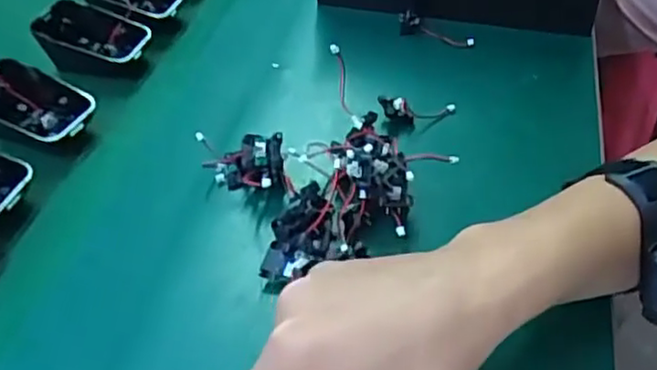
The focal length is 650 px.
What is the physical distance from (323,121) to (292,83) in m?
0.045

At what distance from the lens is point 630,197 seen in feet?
0.991

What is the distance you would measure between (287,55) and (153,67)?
0.340 ft

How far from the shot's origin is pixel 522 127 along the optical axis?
17.60 inches

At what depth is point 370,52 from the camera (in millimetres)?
504

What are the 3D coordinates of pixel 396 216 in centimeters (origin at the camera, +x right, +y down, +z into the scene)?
(4.0, 1.8, 38.0)

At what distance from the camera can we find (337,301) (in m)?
0.270

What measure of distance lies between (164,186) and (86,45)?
14.7 centimetres

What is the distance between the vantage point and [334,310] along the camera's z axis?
26.7 cm

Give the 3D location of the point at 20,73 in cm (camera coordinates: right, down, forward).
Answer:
(-19.7, -7.5, 47.5)

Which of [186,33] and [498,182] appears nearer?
[498,182]

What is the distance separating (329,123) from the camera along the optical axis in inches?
18.08

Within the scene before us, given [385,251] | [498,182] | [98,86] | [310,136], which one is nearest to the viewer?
[385,251]

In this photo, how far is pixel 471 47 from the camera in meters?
0.494

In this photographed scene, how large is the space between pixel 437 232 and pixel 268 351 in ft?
0.505

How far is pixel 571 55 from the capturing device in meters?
0.488

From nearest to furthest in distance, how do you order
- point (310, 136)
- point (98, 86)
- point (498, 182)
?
point (498, 182) < point (310, 136) < point (98, 86)

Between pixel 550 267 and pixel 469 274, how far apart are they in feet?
0.122

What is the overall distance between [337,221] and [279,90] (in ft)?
0.477

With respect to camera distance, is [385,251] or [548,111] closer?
[385,251]

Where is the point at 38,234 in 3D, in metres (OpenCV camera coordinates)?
(-0.168, 0.028, 0.438)

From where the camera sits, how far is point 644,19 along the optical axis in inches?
33.84

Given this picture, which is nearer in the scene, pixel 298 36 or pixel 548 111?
pixel 548 111
